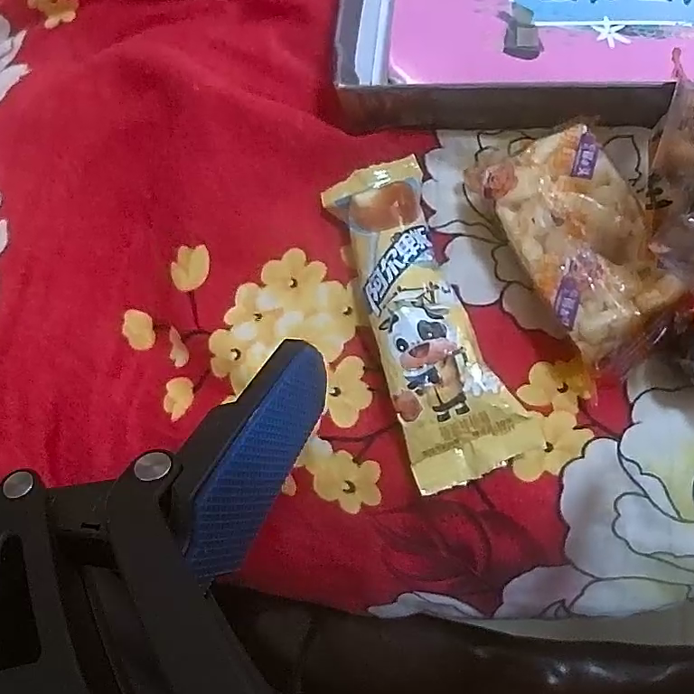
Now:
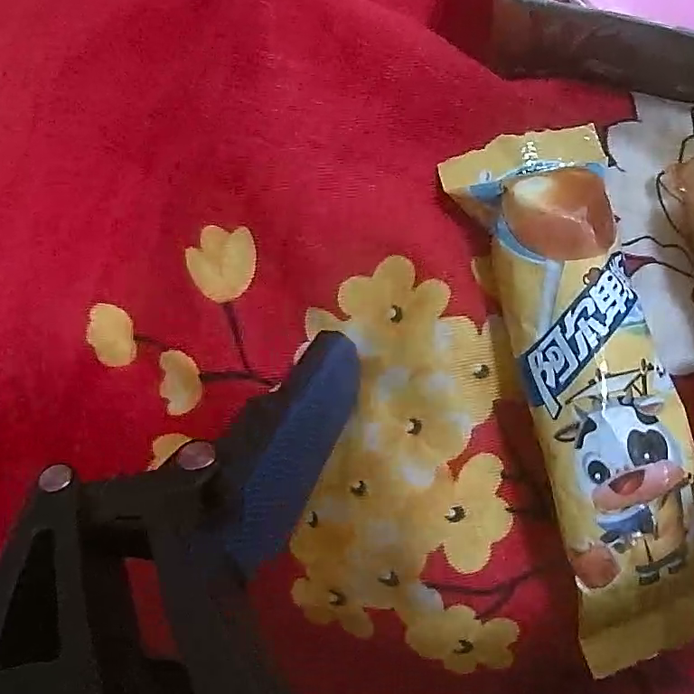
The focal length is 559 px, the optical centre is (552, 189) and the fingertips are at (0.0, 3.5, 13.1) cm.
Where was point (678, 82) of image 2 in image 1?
[472, 118]
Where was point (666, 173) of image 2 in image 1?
[464, 178]
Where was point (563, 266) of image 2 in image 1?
[379, 234]
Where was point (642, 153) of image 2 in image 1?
[449, 167]
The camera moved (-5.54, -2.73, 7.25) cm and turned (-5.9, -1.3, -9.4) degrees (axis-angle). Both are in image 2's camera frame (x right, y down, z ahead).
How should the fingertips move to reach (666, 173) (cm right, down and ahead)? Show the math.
Match in image 1: (464, 178)
Lens distortion: small
With the camera's turn undone = (464, 178) rotated by (5.9, 1.3, 9.4) degrees = (484, 107)
Shift in x = 484 - 666 = -182 px
Pixels from centre = 484 - 552 = -68 px
Depth = (focal length × move right - pixels from centre × move ahead) / shift = (559 × (-5.54) - (-68) × 7.25) / (-182) = (-3096.86 - (-493)) / (-182) = -2603.86 / (-182) = 14.3 cm
Right of the camera = (x - centre x) × depth / focal length = (666 - 552) × 14.3 / 559 = 2.9 cm
Down from the camera = (y - centre y) × depth / focal length = (173 - 189) × 14.3 / 559 = -0.4 cm
Offset = (right, down, depth) - fingertips = (2.9, -0.4, 14.3) - (0.0, 3.5, 13.1) = (2.9, -3.9, 1.2) cm
Between the fingers? no
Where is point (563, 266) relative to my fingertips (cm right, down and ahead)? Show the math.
Match in image 1: (379, 234)
Lens distortion: small
With the camera's turn undone = (379, 234) rotated by (5.9, 1.3, 9.4) degrees = (393, 149)
Shift in x = 393 - 563 = -170 px
Pixels from centre = 393 - 552 = -159 px
Depth = (focal length × move right - pixels from centre × move ahead) / shift = (559 × (-5.54) - (-159) × 7.25) / (-170) = (-3096.86 - (-1152.75)) / (-170) = -1944.11 / (-170) = 11.4 cm
Right of the camera = (x - centre x) × depth / focal length = (563 - 552) × 11.4 / 559 = 0.2 cm
Down from the camera = (y - centre y) × depth / focal length = (266 - 189) × 11.4 / 559 = 1.6 cm
Offset = (right, down, depth) - fingertips = (0.2, 1.6, 11.4) - (0.0, 3.5, 13.1) = (0.2, -1.9, -1.7) cm
Between the fingers? no
